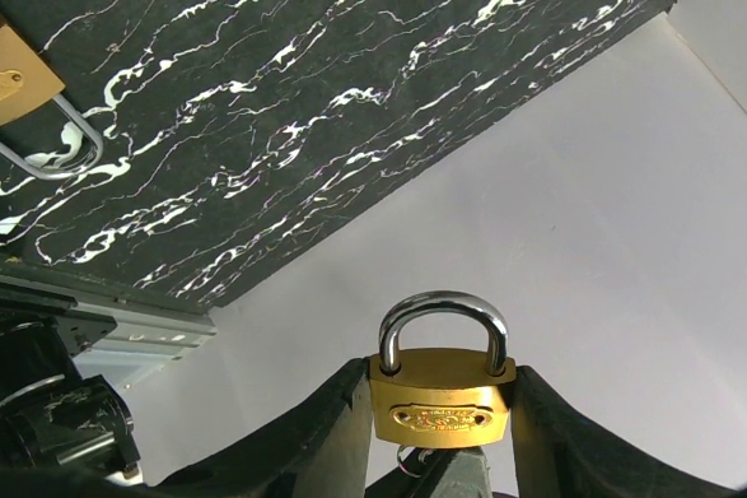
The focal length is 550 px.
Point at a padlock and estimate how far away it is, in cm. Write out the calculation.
Position in the image: (440, 387)
Endpoints: (442, 292), (442, 447)
Size in pixels = 447 - 292 = 155 px
True size ~ 4.1 cm
Distance from the camera = focal length * true size / size in pixels = 550 * 4.1 / 155 = 14.5 cm
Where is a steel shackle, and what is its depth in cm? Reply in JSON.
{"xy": [460, 306], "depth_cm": 14.0}
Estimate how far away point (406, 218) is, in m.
0.729
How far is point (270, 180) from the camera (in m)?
0.503
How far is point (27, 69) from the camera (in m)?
0.257
